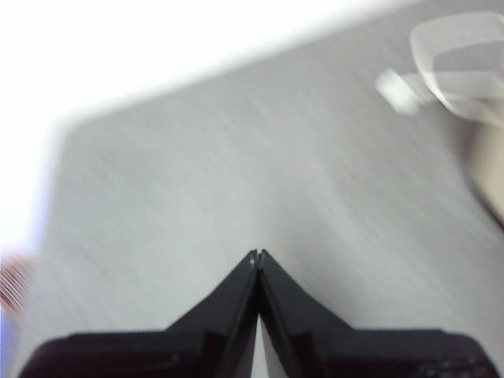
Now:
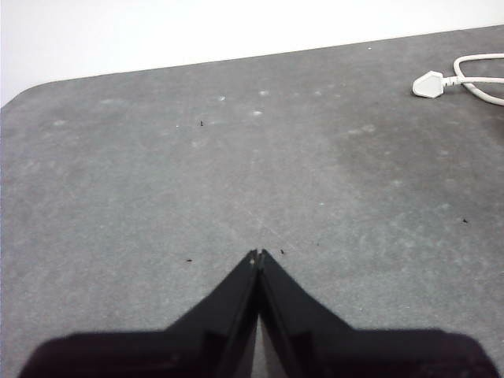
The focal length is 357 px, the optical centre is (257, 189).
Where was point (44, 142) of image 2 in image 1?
[113, 200]
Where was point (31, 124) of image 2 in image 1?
[93, 179]
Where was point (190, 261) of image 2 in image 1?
hidden
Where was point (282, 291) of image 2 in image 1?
on the gripper
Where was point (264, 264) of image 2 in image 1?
on the gripper
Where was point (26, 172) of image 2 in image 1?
[114, 234]
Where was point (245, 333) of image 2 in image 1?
on the gripper
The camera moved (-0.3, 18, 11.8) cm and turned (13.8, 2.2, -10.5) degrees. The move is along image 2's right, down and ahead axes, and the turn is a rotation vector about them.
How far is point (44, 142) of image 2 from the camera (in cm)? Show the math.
In image 1: (113, 200)
Lens distortion: small
Without the rotation = (113, 200) rotated by (-13.8, -2.2, 10.5) degrees = (85, 259)
Shift in y = 259 − 142 = 117 px
Pixels from centre = 259 − 189 = 70 px
Depth = (focal length × move down − pixels from centre × move ahead) ÷ shift = (357 × 18 − 70 × 11.8) ÷ 117 = (6426 − 826) ÷ 117 = 5600 ÷ 117 = 47.9 cm
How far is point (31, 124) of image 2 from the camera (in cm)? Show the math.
In image 1: (93, 179)
Lens distortion: small
Without the rotation = (93, 179) rotated by (-13.8, -2.2, 10.5) degrees = (71, 234)
Shift in y = 234 − 124 = 110 px
Pixels from centre = 234 − 189 = 45 px
Depth = (focal length × move down − pixels from centre × move ahead) ÷ shift = (357 × 18 − 45 × 11.8) ÷ 110 = (6426 − 531) ÷ 110 = 5895 ÷ 110 = 53.6 cm
